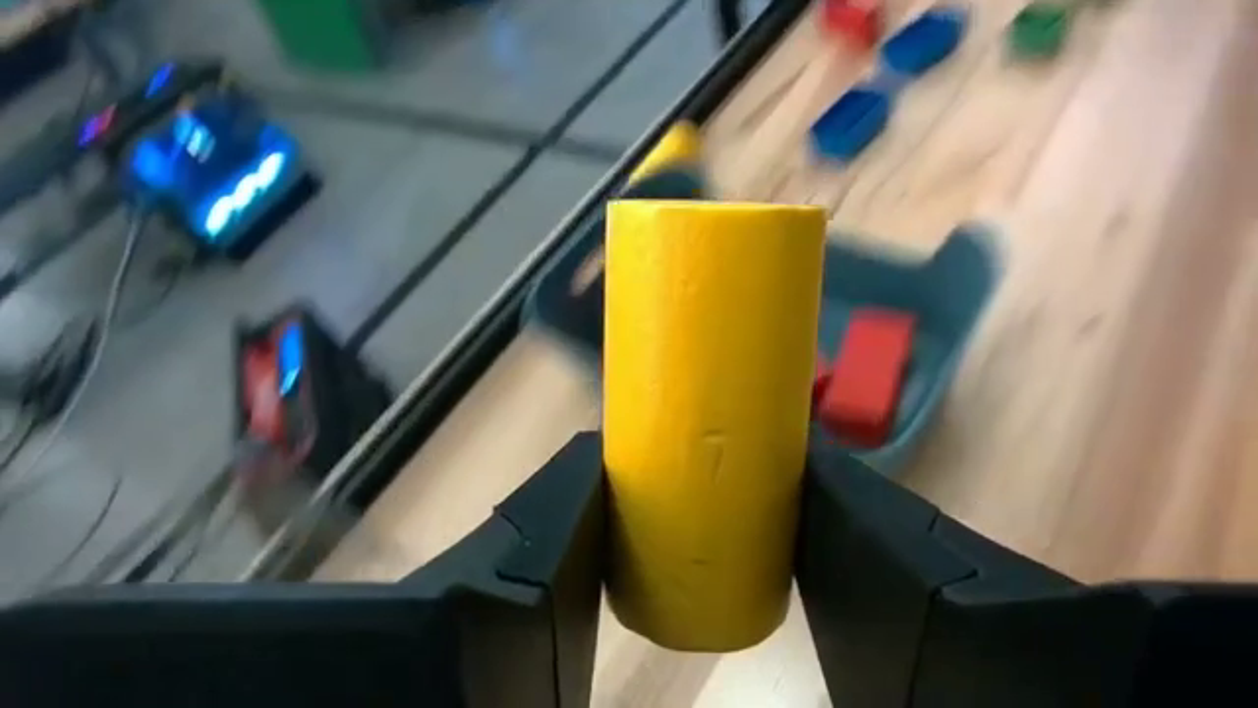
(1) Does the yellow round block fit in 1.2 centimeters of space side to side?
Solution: No
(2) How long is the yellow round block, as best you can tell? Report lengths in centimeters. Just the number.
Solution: 5.9
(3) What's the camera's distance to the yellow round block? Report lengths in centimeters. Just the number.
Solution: 7.9
